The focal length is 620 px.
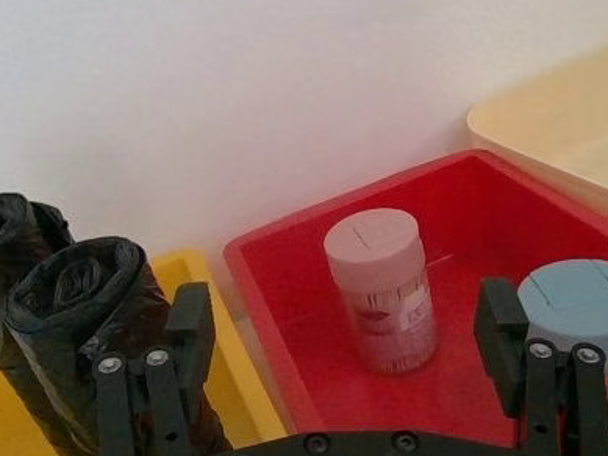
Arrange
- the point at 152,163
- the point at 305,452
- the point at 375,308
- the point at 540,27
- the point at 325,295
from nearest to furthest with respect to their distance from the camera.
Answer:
the point at 305,452
the point at 375,308
the point at 152,163
the point at 325,295
the point at 540,27

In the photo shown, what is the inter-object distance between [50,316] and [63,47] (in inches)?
8.17

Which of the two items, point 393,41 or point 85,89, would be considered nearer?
point 85,89

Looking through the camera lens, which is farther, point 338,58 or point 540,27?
point 540,27

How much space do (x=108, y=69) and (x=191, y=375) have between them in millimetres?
244

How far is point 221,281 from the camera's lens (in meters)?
0.41

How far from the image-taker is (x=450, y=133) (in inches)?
18.25

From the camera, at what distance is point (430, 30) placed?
42.7cm

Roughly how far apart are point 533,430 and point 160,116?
0.29m

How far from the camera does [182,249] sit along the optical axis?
0.39 metres

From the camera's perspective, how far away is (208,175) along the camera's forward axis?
1.278 feet

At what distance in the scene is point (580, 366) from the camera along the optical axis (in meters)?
0.14

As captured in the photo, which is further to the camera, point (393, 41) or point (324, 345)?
point (393, 41)

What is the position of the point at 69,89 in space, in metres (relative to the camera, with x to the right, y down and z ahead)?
(-0.127, -0.075, 0.340)

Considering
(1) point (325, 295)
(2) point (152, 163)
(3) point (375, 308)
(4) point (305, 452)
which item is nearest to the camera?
(4) point (305, 452)

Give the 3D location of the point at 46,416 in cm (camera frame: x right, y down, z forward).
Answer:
(-11.8, 8.6, 28.2)

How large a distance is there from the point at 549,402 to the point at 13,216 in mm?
212

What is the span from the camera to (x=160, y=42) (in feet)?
1.16

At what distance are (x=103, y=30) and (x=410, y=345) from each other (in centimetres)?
23.9

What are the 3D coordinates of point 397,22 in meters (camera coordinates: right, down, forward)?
(0.063, -0.138, 0.415)

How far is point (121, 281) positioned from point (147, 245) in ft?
0.69

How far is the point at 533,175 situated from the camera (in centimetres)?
36.5

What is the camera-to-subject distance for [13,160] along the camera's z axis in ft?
1.11
